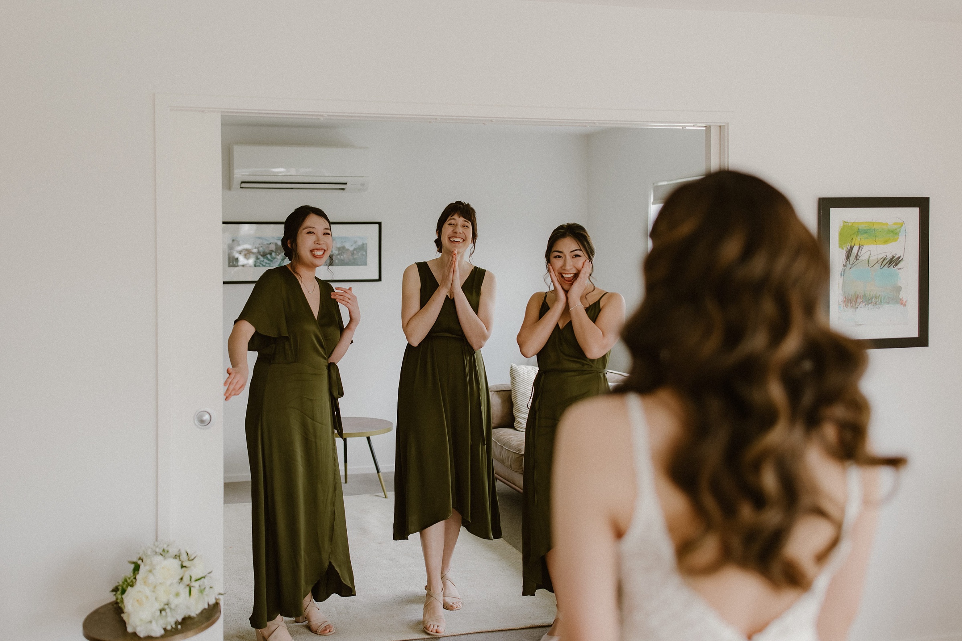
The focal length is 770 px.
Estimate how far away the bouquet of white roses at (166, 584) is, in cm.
206.2
